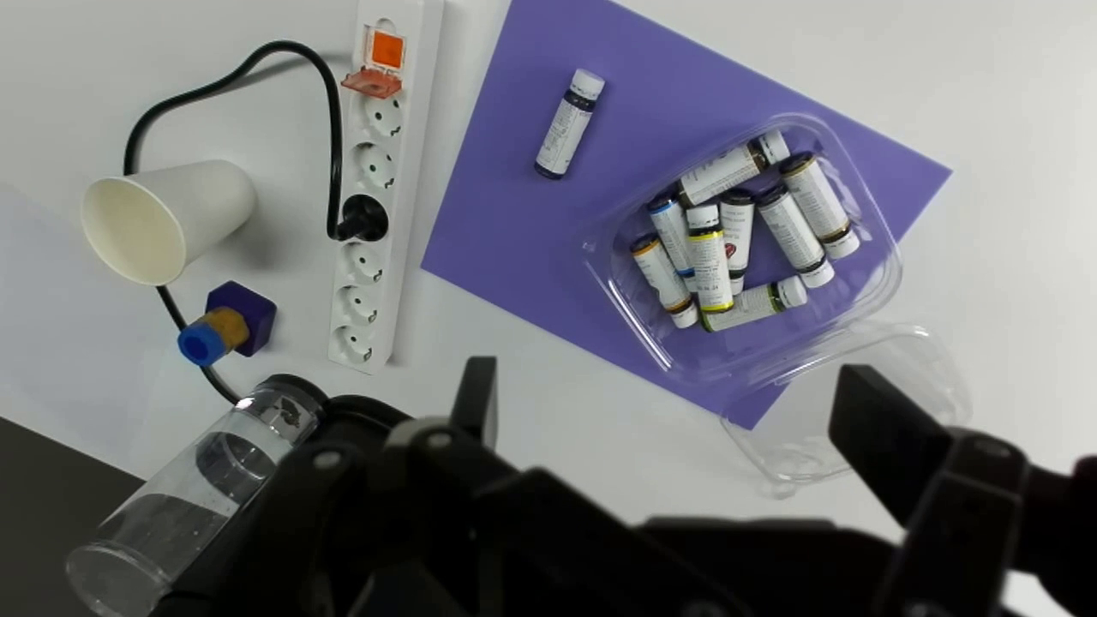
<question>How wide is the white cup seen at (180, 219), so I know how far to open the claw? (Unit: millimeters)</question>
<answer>Something like 85 mm.</answer>
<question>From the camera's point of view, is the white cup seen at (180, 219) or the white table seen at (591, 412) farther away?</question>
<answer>The white table is farther.</answer>
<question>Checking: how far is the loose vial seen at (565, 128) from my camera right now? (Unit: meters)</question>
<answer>Approximately 0.459 m.</answer>
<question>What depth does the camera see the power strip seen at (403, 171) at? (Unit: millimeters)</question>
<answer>It's 495 mm away.</answer>
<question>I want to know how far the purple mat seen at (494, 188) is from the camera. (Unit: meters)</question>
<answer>The camera is 0.515 m from the purple mat seen at (494, 188).</answer>
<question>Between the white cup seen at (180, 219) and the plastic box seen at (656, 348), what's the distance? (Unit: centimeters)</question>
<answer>They're about 39.0 cm apart.</answer>
